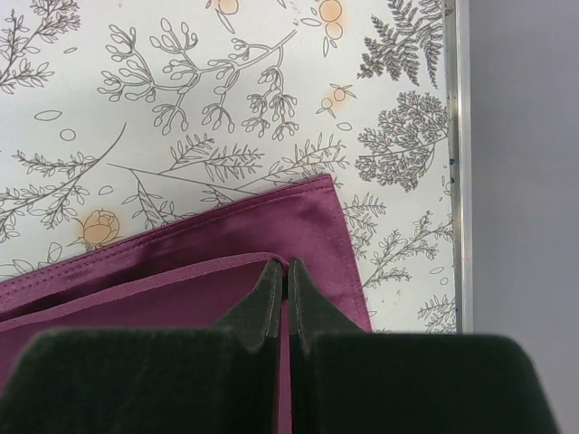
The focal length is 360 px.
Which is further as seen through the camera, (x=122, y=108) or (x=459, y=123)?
(x=459, y=123)

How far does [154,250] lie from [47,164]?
6.4 cm

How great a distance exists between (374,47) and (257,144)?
0.284ft

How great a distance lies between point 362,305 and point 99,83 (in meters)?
0.19

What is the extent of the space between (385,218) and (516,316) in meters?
0.13

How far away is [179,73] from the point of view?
17.5 centimetres

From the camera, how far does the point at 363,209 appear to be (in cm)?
21.9

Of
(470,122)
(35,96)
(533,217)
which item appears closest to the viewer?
(35,96)

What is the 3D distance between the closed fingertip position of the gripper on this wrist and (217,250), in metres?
0.06

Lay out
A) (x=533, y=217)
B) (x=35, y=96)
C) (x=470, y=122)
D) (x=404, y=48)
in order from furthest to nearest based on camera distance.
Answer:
(x=470, y=122) → (x=533, y=217) → (x=404, y=48) → (x=35, y=96)

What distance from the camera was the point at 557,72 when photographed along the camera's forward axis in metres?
0.20

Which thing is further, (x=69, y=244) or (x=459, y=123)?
(x=459, y=123)

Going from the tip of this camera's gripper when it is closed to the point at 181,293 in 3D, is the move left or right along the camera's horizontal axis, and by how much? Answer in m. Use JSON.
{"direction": "left", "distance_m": 0.059}

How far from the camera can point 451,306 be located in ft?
0.84

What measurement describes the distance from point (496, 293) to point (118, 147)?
274mm

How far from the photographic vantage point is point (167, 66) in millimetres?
173

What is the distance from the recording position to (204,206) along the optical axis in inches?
7.56

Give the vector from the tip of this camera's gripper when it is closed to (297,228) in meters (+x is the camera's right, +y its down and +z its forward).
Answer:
(0.006, -0.015, 0.059)

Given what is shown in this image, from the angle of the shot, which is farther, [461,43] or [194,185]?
[461,43]

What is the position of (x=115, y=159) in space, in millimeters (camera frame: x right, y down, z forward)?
(-86, -30, 175)

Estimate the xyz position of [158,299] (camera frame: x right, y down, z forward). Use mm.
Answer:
(-72, 43, 194)

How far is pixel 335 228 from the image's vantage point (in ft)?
0.69

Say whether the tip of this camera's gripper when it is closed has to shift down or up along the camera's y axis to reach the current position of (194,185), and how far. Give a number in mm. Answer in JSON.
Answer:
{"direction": "up", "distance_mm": 38}

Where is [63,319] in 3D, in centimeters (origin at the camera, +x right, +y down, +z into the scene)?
(-11.6, 5.0, 18.0)

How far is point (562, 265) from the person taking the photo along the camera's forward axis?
0.712ft

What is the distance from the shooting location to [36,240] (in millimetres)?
173

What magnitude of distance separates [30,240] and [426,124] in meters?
0.23
